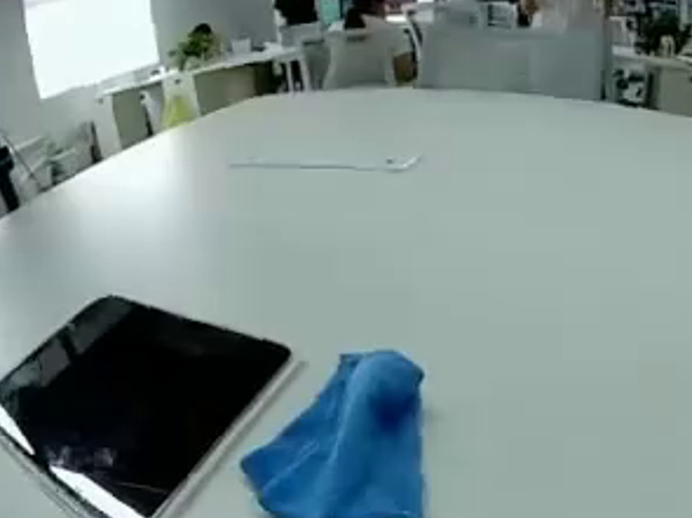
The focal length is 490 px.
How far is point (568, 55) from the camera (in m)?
1.003
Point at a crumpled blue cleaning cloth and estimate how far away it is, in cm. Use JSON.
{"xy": [343, 446], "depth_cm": 22.0}
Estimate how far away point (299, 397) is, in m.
0.273
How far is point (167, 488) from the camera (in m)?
0.216
